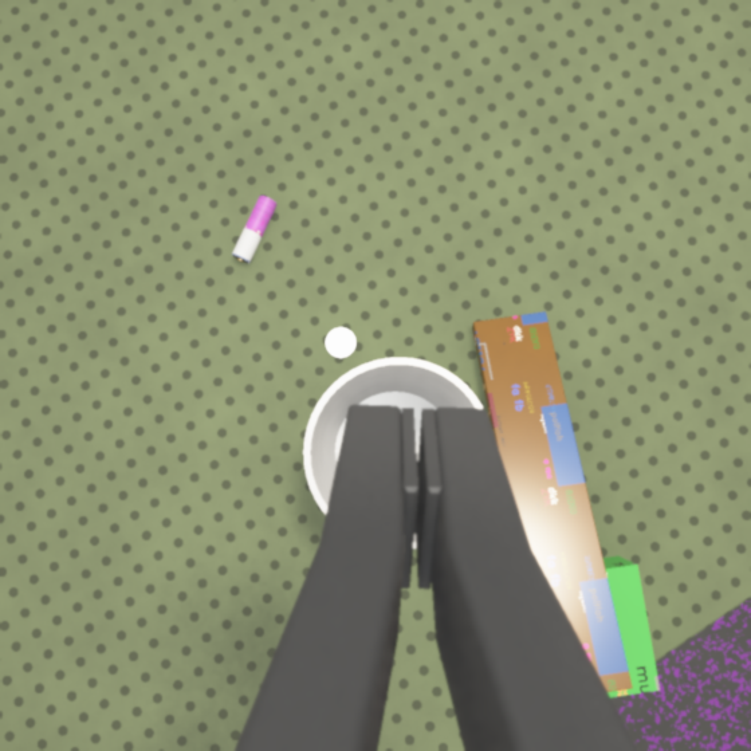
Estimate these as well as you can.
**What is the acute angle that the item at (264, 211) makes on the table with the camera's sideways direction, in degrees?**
66

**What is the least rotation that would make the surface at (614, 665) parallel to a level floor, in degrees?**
12

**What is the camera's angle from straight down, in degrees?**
6

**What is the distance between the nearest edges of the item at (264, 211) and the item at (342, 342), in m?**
0.080

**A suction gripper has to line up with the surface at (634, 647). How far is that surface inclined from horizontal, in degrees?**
0

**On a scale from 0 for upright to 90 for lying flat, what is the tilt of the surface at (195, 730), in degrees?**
90

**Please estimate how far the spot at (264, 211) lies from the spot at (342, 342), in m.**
0.114

